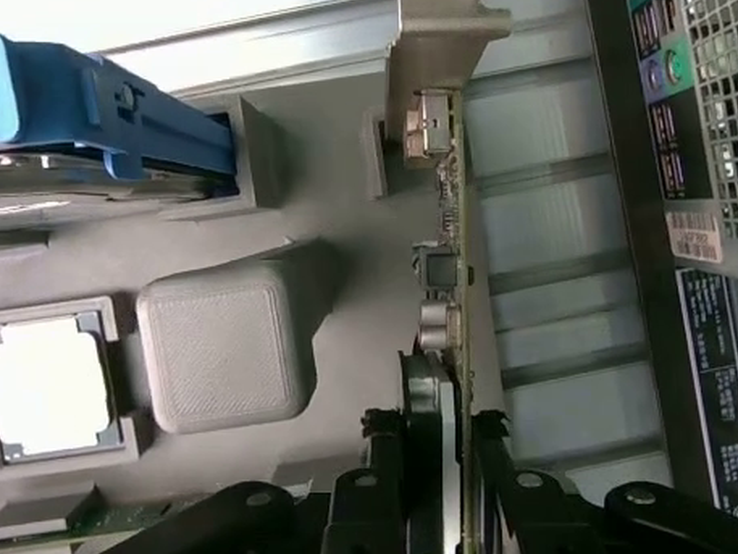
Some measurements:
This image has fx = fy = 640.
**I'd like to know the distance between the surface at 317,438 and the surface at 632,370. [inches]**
About 5.2 inches

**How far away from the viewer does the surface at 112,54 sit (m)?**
About 0.256 metres

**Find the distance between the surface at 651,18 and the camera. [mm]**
About 212 millimetres

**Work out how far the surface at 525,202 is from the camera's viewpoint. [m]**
About 0.254 metres

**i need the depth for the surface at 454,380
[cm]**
About 14.7 centimetres

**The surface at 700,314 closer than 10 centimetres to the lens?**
Nope

